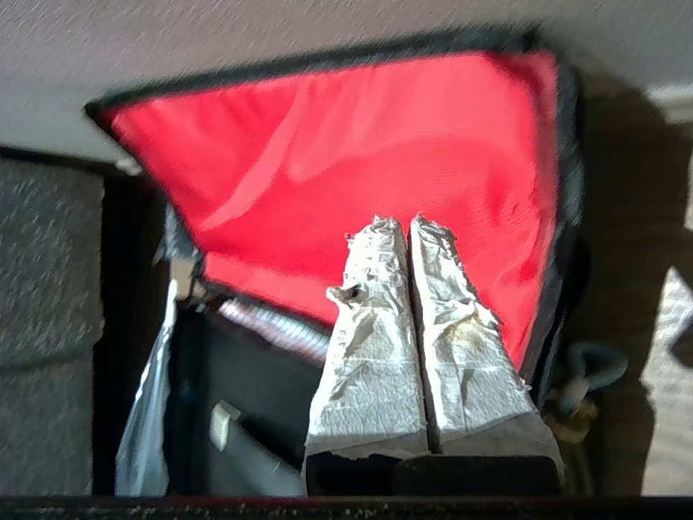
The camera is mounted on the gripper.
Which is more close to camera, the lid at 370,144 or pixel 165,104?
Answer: The lid at 370,144.
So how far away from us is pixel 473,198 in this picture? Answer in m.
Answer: 0.235 meters.
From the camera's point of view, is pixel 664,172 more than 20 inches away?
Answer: No.
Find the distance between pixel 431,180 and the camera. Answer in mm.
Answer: 244 millimeters.
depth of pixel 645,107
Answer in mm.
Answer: 276 millimeters.
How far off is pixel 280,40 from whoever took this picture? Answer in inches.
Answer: 9.8 inches.
